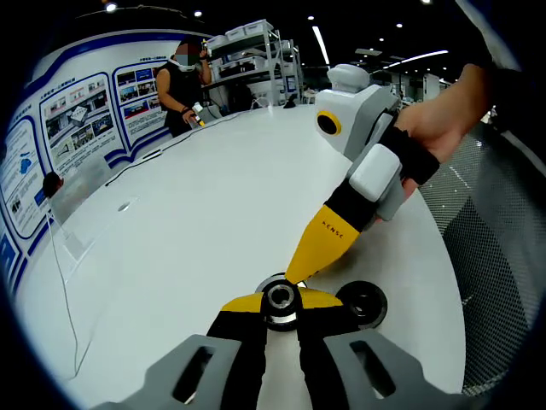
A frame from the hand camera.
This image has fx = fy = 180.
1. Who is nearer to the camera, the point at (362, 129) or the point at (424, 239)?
the point at (362, 129)
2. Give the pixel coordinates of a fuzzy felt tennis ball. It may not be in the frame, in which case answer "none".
none
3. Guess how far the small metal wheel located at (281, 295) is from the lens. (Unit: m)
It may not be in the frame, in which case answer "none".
0.124 m
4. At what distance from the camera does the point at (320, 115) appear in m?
0.153 m
